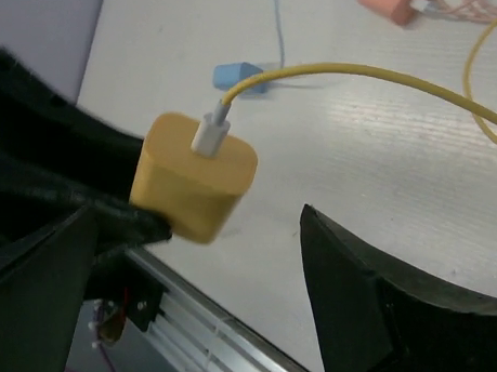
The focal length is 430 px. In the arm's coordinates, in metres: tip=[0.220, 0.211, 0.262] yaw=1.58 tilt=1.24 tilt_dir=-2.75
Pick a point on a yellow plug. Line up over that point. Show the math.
Yellow plug: pixel (196, 189)
Where the gripper would land: (227, 218)
Gap right in the image ≈ -0.003 m
Gap up in the image ≈ 0.010 m
Image right, in the arm's axes = (cos(yaw), sin(yaw)) = (cos(1.58), sin(1.58)) = (-0.009, 1.000)
Image up, in the arm's axes = (-sin(yaw), cos(yaw)) = (-1.000, -0.009)
Move = gap right × image right + gap up × image up = -0.003 × (-0.009, 1.000) + 0.010 × (-1.000, -0.009) = (-0.010, -0.003) m
Target = tip + move = (0.220, 0.211) + (-0.010, -0.003) = (0.210, 0.208) m
Length of the move = √((-0.010)² + (-0.003)²) = 0.010 m
Lined up already (within 0.02 m)? 0.010 < 0.02, so yes
